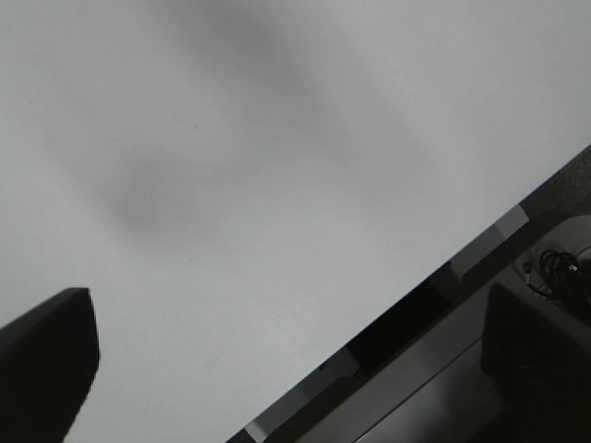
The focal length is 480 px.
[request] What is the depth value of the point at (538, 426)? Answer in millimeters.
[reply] 103
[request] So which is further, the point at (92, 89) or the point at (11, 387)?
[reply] point at (92, 89)
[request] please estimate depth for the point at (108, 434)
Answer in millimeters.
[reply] 259
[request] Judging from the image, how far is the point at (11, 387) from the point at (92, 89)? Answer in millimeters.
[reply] 172
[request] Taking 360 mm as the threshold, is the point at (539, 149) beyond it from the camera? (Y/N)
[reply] N
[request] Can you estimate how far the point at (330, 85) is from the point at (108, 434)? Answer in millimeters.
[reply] 214
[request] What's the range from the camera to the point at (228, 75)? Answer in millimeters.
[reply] 234
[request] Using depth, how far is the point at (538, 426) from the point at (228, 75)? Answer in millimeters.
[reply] 192
